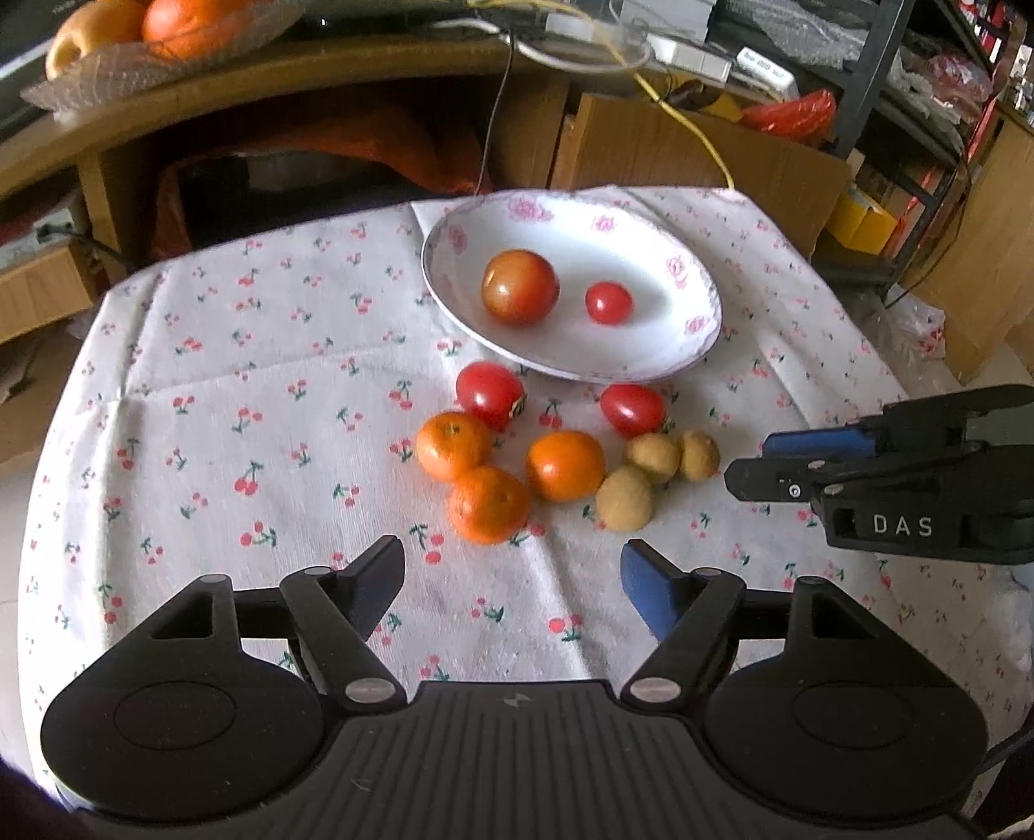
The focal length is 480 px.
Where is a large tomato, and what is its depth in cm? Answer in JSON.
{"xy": [520, 287], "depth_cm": 24.8}
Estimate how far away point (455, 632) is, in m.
0.18
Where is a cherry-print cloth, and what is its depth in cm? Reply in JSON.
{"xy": [258, 387], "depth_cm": 23.3}
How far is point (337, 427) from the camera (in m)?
0.23
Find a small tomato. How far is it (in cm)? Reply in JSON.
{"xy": [607, 302], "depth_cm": 27.0}
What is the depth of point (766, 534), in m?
0.23
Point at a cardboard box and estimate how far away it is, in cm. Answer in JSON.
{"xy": [698, 154], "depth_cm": 40.2}
